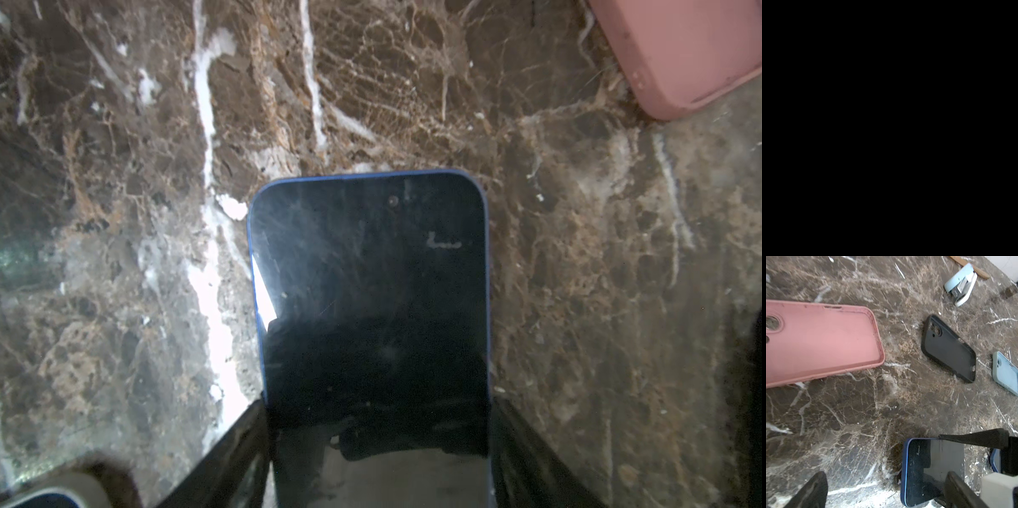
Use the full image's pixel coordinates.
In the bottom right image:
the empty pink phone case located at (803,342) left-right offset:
Left: 0.08 m.
